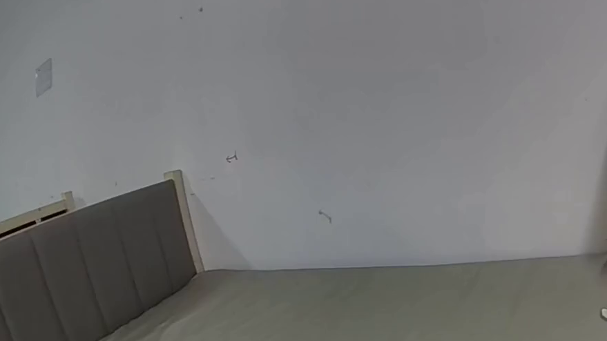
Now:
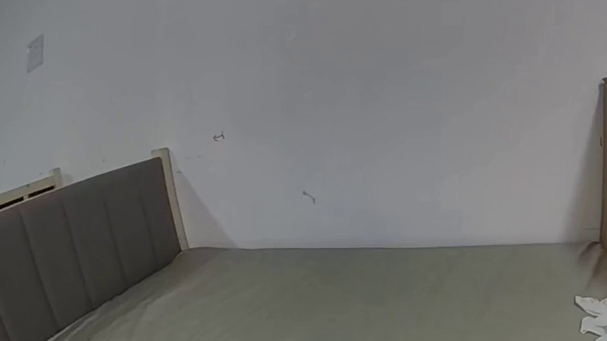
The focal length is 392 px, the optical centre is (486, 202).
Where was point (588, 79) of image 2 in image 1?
[604, 88]
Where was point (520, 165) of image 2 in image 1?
[539, 177]
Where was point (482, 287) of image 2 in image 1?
[506, 303]
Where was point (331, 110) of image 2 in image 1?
[345, 128]
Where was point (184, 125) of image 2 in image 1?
[196, 146]
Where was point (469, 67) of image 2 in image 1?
[483, 80]
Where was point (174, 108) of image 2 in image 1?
[186, 129]
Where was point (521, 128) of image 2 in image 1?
[538, 140]
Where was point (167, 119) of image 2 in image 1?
[179, 141]
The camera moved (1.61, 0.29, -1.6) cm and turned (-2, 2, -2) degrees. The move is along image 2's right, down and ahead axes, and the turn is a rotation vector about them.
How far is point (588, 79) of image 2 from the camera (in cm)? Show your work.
Match in image 1: (604, 88)
Lens distortion: too large to triangulate
Depth ≈ 107.6 cm
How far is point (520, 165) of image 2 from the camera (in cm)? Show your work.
Match in image 1: (539, 177)
Lens distortion: small
Without the rotation = (539, 177) rotated by (2, -2, 2) degrees = (526, 165)
Disparity in x = 526 - 520 = 6 px, too small to triangulate
Depth ≈ 114.9 cm
